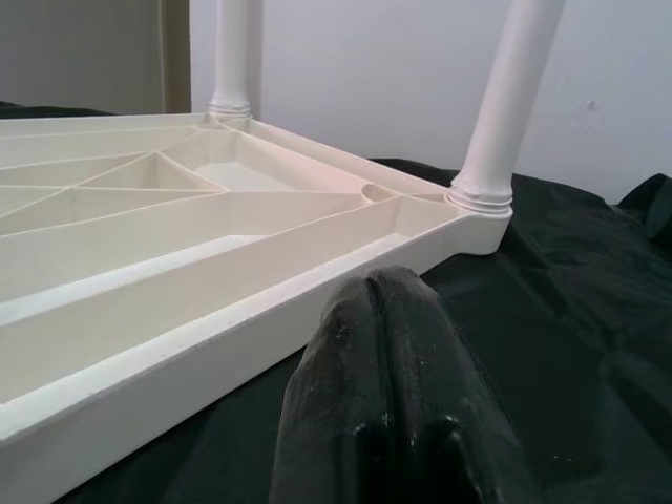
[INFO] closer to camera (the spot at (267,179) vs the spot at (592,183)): spot at (267,179)
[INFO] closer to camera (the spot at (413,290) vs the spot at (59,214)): spot at (413,290)
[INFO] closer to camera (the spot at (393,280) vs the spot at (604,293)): spot at (393,280)
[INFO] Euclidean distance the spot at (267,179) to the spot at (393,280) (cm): 34
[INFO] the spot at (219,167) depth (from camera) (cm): 42
